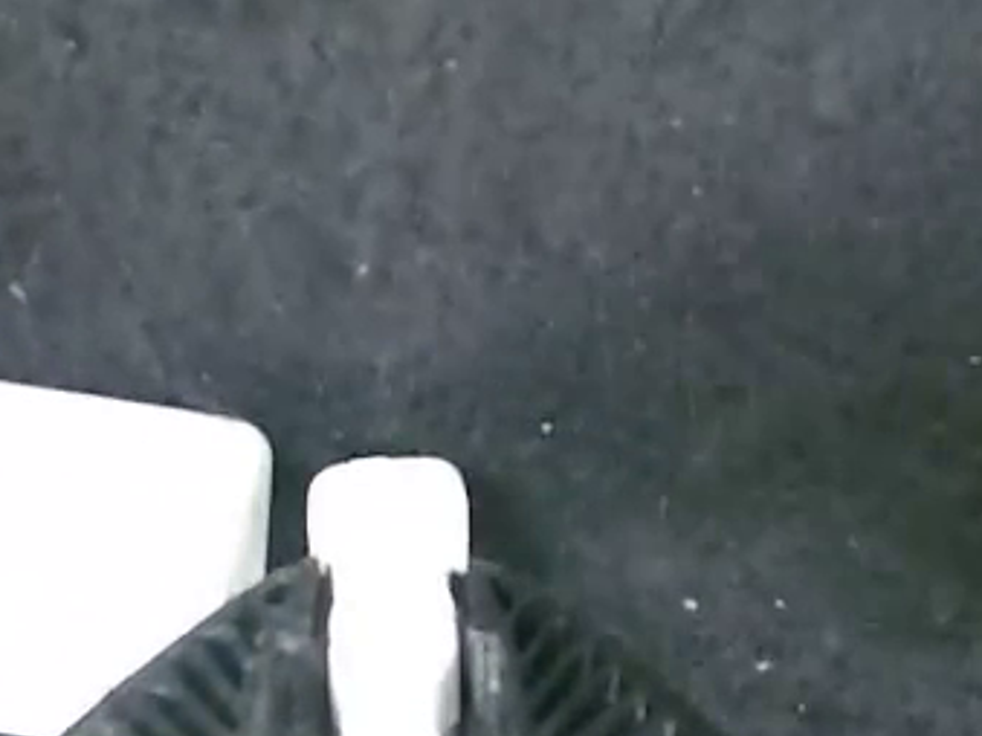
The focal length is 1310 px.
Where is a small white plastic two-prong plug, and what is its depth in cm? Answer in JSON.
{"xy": [389, 520], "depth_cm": 12.3}
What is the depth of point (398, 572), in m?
0.122
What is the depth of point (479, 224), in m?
0.119
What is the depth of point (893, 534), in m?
0.131
